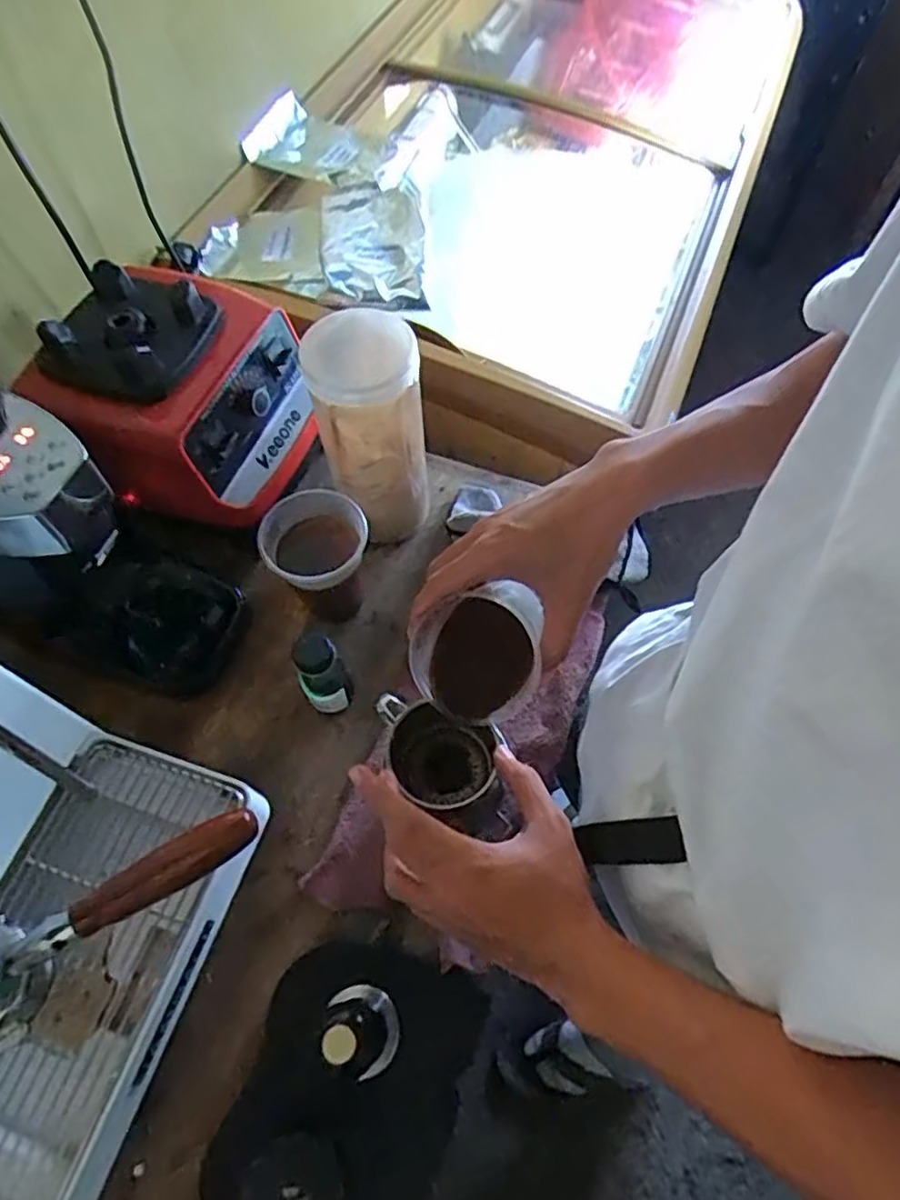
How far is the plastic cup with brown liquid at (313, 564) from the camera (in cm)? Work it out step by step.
Edges: (324, 488), (324, 620)
Real span ≈ 11.7 cm
Apparent span = 620 − 488 = 132 px
Focal length ≈ 690 px
Depth = focal length × real span / apparent span = 690 × 11.7 / 132 = 61.2 cm
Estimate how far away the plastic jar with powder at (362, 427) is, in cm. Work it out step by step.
Edges: (360, 309), (376, 543)
Real span ≈ 20.9 cm
Apparent span = √((376 − 360)² + (543 − 309)²) = 235 px
Depth = focal length × real span / apparent span = 690 × 20.9 / 235 = 61.4 cm
